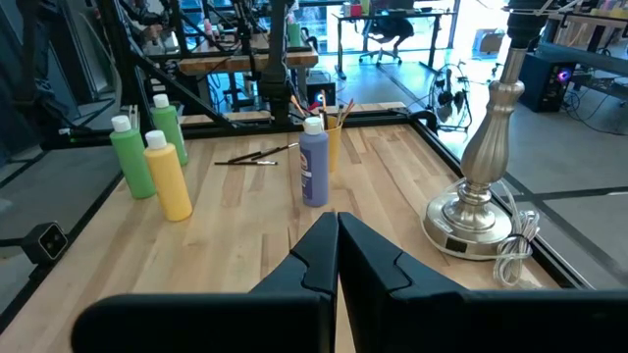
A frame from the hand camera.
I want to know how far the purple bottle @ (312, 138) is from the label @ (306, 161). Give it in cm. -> 4.4 centimeters
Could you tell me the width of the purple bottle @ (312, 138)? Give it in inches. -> 1.8 inches
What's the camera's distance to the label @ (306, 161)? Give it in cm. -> 55.0 centimeters
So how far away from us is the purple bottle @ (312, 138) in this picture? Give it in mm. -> 527 millimeters
